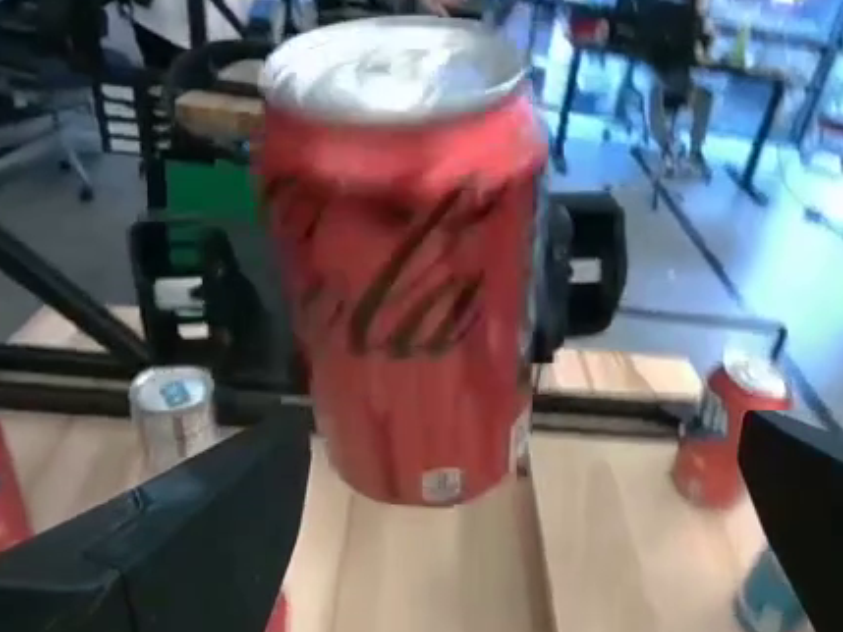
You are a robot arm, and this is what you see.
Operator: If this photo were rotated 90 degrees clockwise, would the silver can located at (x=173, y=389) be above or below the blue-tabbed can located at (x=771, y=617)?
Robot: above
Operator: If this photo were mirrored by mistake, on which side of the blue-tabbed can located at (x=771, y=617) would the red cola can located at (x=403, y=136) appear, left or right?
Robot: right
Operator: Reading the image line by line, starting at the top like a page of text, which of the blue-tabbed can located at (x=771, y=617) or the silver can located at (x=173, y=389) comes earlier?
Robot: the silver can
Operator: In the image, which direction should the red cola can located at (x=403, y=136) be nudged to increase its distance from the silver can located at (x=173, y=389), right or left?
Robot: right
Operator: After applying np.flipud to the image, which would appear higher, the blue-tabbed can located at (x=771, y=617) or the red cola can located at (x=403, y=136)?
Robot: the blue-tabbed can
